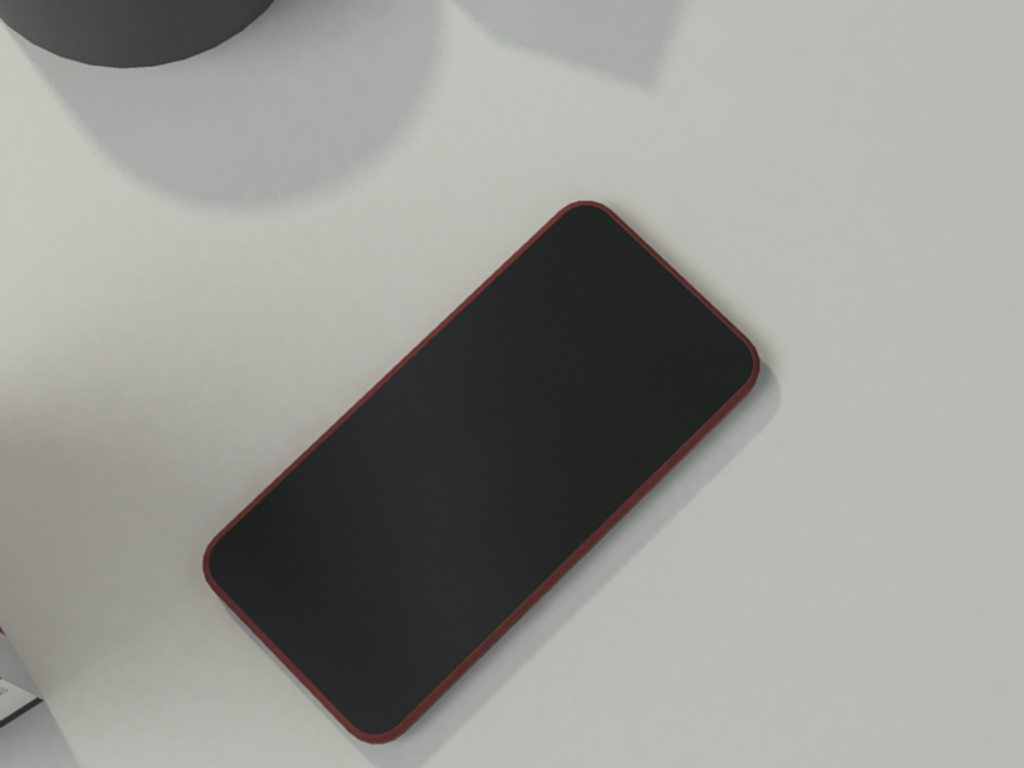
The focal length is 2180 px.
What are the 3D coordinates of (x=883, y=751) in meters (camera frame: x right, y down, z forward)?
(0.100, 0.099, 0.586)

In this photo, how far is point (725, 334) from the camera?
60.8 cm

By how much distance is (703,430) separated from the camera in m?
0.601

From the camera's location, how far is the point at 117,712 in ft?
1.944

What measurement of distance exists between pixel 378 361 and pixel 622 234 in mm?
78

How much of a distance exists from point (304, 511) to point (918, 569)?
0.169 m

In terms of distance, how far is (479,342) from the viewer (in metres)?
0.608

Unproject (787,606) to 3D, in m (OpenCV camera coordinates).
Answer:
(0.075, 0.061, 0.596)

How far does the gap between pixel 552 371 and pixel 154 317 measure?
11.5 centimetres

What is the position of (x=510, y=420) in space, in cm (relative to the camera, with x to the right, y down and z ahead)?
(0.0, 1.0, 60.2)

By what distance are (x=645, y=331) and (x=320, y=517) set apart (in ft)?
0.341

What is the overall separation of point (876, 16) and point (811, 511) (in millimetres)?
150

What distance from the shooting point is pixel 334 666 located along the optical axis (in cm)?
58.6

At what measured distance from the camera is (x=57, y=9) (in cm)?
60.4

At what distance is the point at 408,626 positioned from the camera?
588 mm

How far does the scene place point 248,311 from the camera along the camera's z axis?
0.621m

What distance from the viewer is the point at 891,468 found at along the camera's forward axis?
1.986 feet

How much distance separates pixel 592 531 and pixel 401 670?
6.4cm
